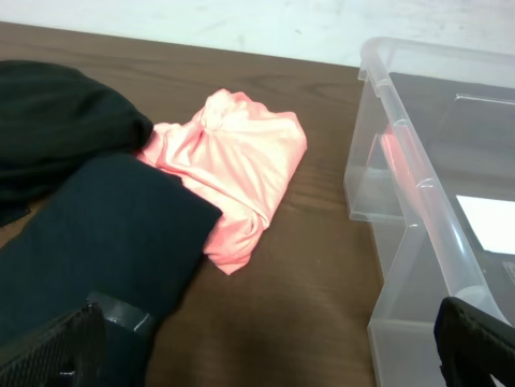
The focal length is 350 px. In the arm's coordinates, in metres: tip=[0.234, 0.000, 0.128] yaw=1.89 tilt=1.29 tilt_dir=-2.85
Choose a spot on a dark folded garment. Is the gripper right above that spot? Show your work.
Dark folded garment: at (78, 258)
Going straight down, the gripper lands: below the image
Gap right in the image ≈ -0.104 m
Gap up in the image ≈ 0.085 m
Image right, in the arm's axes = (cos(yaw), sin(yaw)) = (cos(1.89), sin(1.89)) = (-0.314, 0.949)
Image up, in the arm's axes = (-sin(yaw), cos(yaw)) = (-0.949, -0.314)
Move = gap right · image right + gap up · image up = -0.104 · (-0.314, 0.949) + 0.085 · (-0.949, -0.314) = (-0.048, -0.125) m
Target = tip + move = (0.234, 0.000) + (-0.048, -0.125) = (0.186, -0.125) m
Distance to move = √((-0.048)² + (-0.125)²) = 0.134 m
Lined up (within 0.02 m)? 0.134 ≥ 0.02, so no
